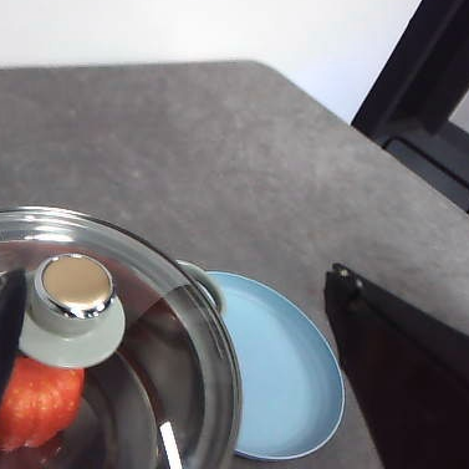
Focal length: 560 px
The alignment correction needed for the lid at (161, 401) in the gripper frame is 1 centimetre left and 23 centimetres down.
